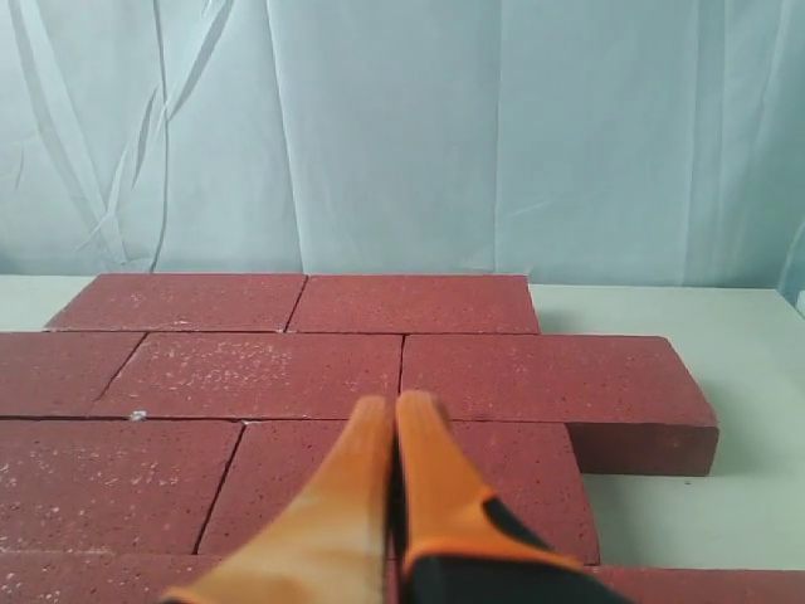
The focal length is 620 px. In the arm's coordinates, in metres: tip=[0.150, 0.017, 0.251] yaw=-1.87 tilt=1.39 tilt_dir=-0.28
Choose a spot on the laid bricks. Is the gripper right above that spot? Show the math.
Laid bricks: at (252, 371)
Going straight down, the gripper lands: below the image
Offset right in the image ≈ -0.136 m
Offset up in the image ≈ 0.325 m
Image right, in the arm's axes = (cos(yaw), sin(yaw)) = (cos(-1.87), sin(-1.87)) = (-0.295, -0.956)
Image up, in the arm's axes = (-sin(yaw), cos(yaw)) = (0.956, -0.295)
Move = offset right × image right + offset up × image up = -0.136 × (-0.295, -0.956) + 0.325 × (0.956, -0.295) = (0.351, 0.034) m
Target = tip + move = (0.150, 0.017) + (0.351, 0.034) = (0.501, 0.051) m
Distance to move = √(0.351² + 0.034²) = 0.353 m
Lined up (within 0.02 m)? 0.353 ≥ 0.02, so no
